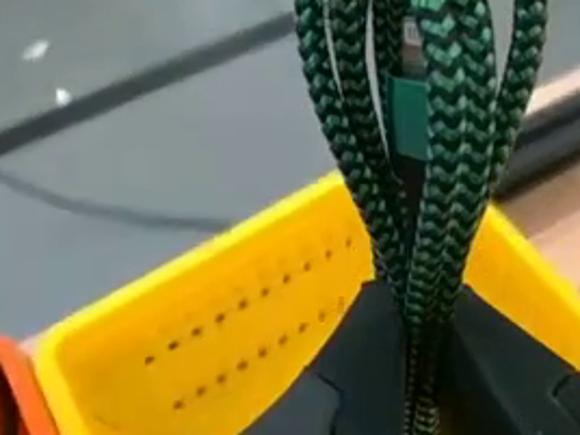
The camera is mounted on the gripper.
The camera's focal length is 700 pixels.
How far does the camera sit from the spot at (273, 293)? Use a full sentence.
The spot at (273, 293) sits 0.195 meters from the camera.
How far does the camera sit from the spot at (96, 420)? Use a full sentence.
The spot at (96, 420) sits 0.167 meters from the camera.
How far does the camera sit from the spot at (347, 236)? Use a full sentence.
The spot at (347, 236) sits 0.194 meters from the camera.
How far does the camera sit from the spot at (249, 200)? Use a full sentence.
The spot at (249, 200) sits 1.305 meters from the camera.
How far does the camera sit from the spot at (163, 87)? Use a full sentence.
The spot at (163, 87) sits 1.492 meters from the camera.
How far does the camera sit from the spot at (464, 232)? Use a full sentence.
The spot at (464, 232) sits 0.086 meters from the camera.
